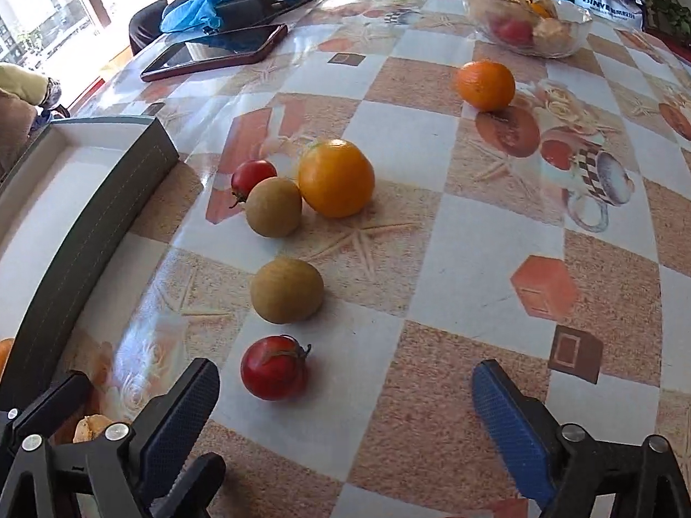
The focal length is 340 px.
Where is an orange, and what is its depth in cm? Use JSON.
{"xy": [335, 176], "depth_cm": 13.4}
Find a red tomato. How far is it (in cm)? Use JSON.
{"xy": [274, 362], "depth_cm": 10.7}
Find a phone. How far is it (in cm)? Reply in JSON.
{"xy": [247, 45], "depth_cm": 25.8}
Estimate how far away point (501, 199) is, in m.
0.149
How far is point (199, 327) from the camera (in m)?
0.138
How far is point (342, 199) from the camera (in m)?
0.138
